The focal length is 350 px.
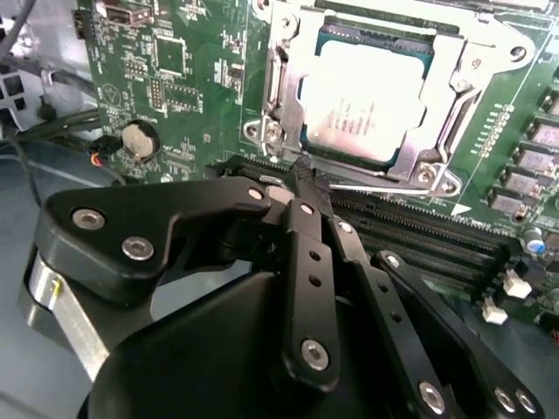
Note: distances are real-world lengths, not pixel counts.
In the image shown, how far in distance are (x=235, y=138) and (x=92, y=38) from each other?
0.086 meters

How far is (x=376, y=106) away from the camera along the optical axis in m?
0.136

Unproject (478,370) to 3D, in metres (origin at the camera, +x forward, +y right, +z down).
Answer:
(0.080, 0.047, 0.038)

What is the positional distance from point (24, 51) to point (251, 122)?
15.5 centimetres

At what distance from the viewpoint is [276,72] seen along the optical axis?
144mm

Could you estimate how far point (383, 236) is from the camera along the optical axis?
0.579ft

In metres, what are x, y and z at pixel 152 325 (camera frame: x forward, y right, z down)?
(0.064, -0.023, 0.022)

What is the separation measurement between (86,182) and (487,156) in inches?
8.98

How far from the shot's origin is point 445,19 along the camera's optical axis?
0.117 m

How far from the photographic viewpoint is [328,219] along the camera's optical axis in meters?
0.128

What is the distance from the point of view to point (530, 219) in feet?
0.482

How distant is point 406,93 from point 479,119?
3.1 centimetres

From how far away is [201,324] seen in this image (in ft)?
0.220

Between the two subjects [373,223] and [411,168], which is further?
[373,223]

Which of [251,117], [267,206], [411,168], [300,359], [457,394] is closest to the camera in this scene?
[300,359]

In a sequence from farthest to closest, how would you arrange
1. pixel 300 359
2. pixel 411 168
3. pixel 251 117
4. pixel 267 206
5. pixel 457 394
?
pixel 251 117 > pixel 411 168 > pixel 267 206 > pixel 457 394 > pixel 300 359

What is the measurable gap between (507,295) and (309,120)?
0.380 feet

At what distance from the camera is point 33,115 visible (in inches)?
9.00

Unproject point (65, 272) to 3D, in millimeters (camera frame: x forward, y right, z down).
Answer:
(69, -42, 13)

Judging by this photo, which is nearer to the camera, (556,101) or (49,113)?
(556,101)

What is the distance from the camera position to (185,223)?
8.9 centimetres

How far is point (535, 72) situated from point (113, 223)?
141 millimetres

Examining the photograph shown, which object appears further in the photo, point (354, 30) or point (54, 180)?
point (54, 180)
